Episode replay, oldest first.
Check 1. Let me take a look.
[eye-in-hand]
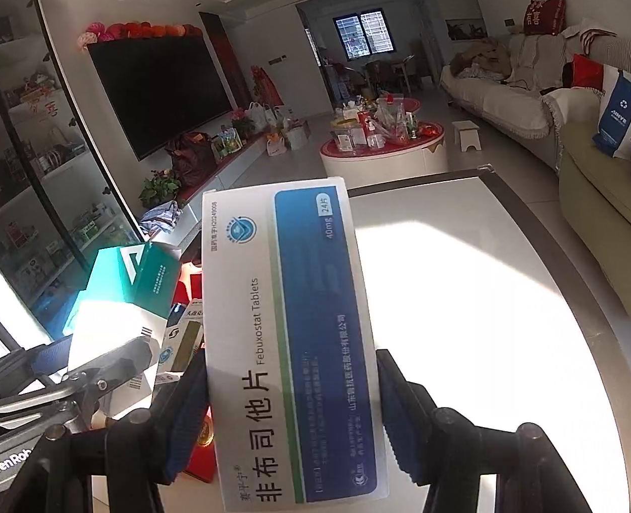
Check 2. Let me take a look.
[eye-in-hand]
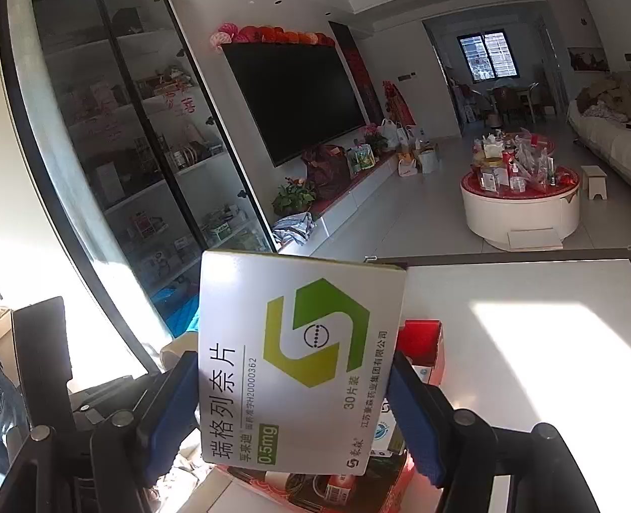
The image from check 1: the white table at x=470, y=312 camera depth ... 335 mm
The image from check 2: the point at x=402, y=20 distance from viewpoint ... 3782 mm
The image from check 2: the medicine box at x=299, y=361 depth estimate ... 98 mm
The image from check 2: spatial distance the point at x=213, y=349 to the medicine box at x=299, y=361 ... 29 mm
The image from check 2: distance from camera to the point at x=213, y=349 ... 97 mm
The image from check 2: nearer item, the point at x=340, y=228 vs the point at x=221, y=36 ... the point at x=221, y=36
